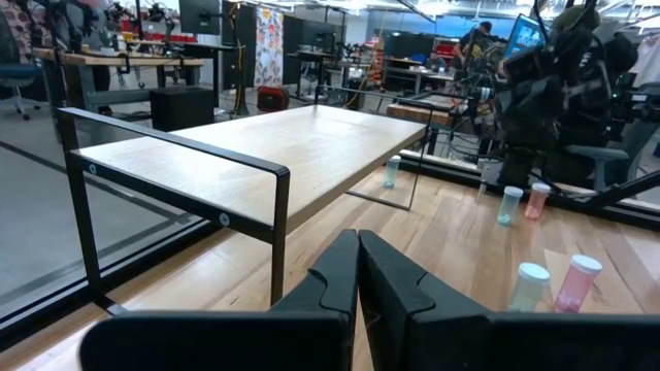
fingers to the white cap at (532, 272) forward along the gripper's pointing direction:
17 centimeters
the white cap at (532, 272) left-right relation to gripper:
right
